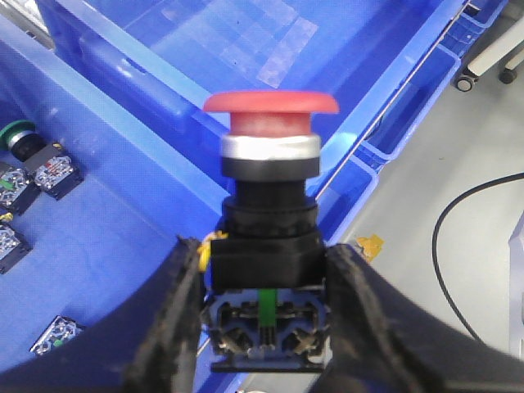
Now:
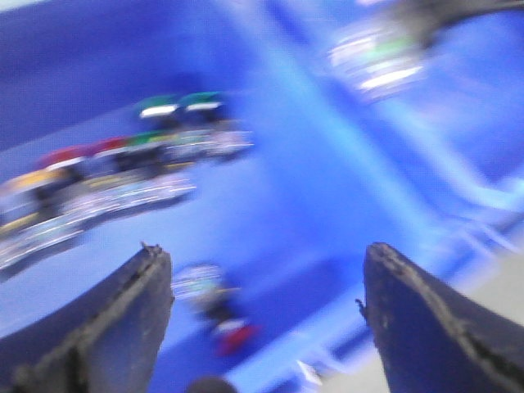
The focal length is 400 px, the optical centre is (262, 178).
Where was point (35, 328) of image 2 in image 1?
on the gripper
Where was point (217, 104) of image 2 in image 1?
[18, 137]
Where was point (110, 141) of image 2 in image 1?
out of view
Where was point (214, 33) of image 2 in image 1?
out of view
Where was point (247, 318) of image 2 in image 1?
hidden
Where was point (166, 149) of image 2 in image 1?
out of view
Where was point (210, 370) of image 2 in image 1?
out of view
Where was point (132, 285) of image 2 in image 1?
on the gripper
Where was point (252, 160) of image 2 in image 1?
[85, 183]
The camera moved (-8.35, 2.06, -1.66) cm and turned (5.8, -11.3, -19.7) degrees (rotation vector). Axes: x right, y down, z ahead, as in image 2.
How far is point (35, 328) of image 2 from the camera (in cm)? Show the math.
Match in image 1: it moves with the camera, so can't triangulate
Depth by eye ≈ 7.1 cm
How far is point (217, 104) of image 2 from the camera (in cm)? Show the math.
Match in image 1: (18, 137)
Lens distortion: small
Corrected for the turn = (18, 137) rotated by (-5.8, 11.3, 19.7) degrees = (135, 120)
Disparity in x = 135 - 217 = -82 px
Pixels from centre = 135 - 262 = -127 px
Depth = (focal length * move right - pixels from centre * move ahead) / disparity = (400 * (-8.35) - (-127) * (-1.66)) / (-82) = (-3340 - 210.82) / (-82) = -3550.82 / (-82) = 43.3 cm
